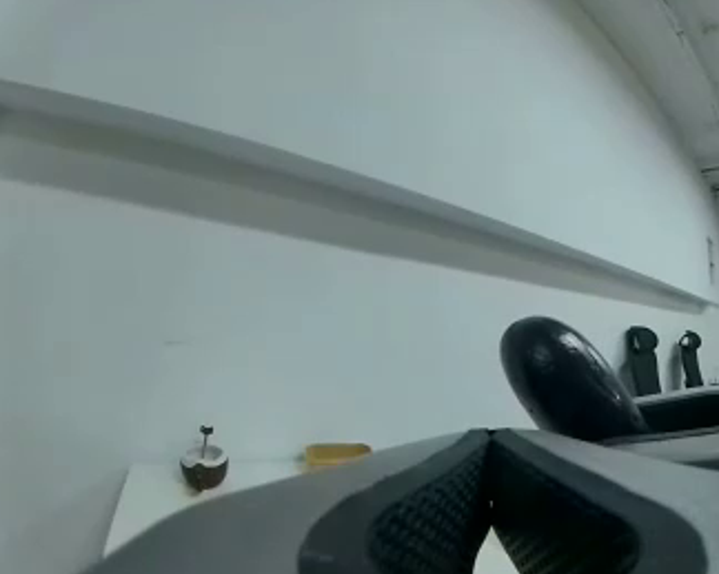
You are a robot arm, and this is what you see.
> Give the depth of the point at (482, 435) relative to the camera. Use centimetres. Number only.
9.8
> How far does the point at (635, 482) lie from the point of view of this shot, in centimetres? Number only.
4.9
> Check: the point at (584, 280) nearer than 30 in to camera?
No.
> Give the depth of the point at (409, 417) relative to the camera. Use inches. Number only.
41.0
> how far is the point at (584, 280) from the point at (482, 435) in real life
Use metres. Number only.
1.751
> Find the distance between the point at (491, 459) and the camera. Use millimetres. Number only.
94
